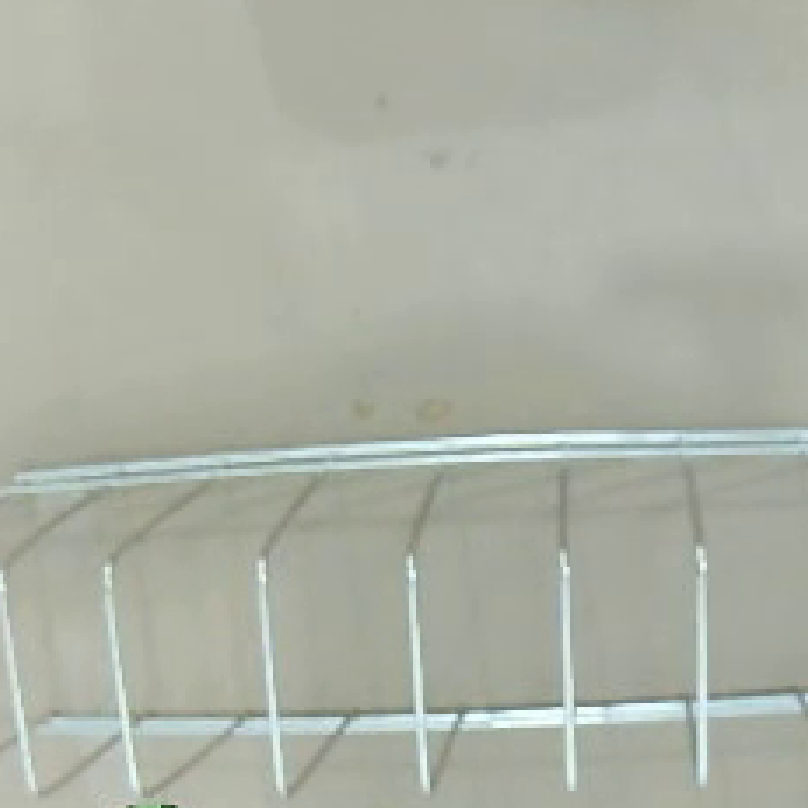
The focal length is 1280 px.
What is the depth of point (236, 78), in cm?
37.4
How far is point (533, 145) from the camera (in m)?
0.379
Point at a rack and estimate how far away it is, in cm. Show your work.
Position in the image: (407, 564)
Opposite edges: (436, 441), (447, 773)
Apparent size = √((447 - 436)² + (773 - 441)²) = 332 px
Actual size ≈ 11.2 cm
Distance = focal length · actual size / apparent size = 1280 · 11.2 / 332 = 43.2 cm
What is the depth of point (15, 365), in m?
0.395
